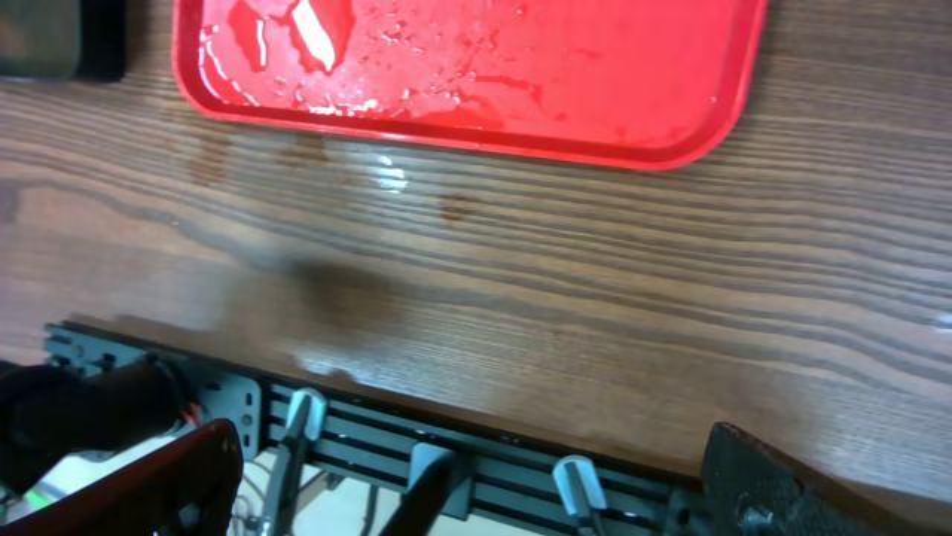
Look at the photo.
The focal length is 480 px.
**I'm teleoperating. How do I nudge the gripper in its own frame to get to the tray at pixel (603, 82)?
(A) right 3 inches, then down 2 inches, then forward 10 inches (B) left 3 inches, then up 2 inches, then forward 10 inches (C) right 3 inches, then up 2 inches, then forward 10 inches (D) left 3 inches, then down 2 inches, then forward 10 inches**
(C) right 3 inches, then up 2 inches, then forward 10 inches

